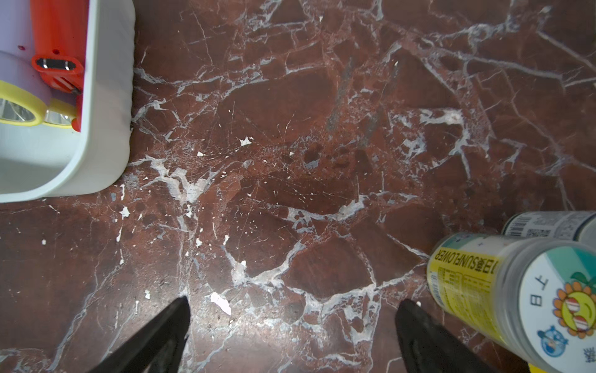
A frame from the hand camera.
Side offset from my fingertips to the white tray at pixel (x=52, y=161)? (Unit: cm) Left: 25.3 cm.
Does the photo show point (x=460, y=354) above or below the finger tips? Below.
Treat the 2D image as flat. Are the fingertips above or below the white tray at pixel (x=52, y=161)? Below.
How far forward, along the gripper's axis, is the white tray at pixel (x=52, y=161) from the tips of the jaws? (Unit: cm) ~14.4 cm.
